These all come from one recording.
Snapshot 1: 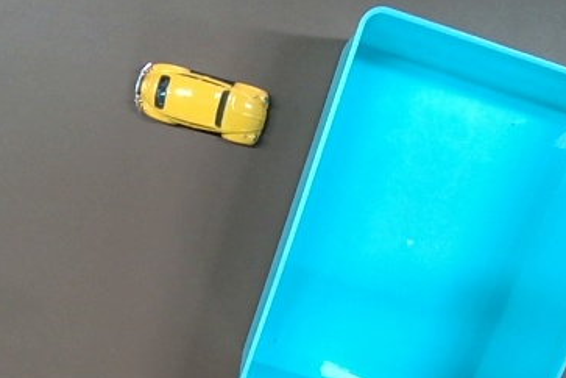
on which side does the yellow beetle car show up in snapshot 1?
Left.
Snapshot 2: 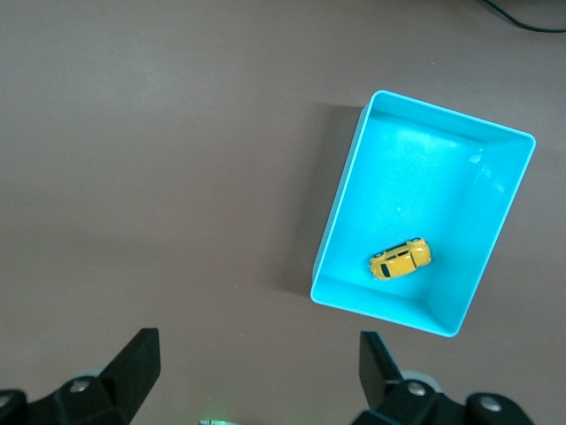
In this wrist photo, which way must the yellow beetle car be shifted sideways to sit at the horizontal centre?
Left.
